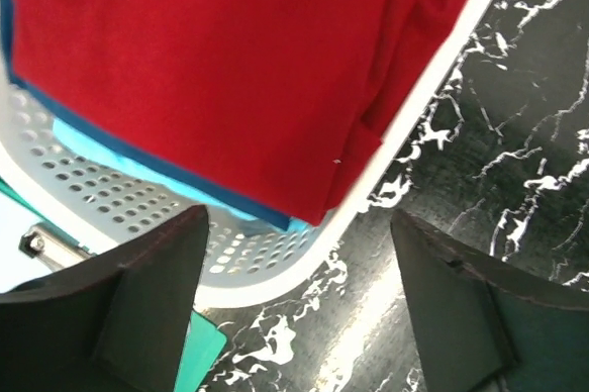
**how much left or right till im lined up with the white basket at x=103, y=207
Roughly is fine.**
Left 13 centimeters

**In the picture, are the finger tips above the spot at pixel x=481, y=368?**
Yes

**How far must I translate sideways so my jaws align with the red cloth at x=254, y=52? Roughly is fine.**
Left 2 centimeters

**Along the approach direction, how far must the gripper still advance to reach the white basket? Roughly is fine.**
About 6 centimeters

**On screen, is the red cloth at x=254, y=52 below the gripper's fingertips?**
No

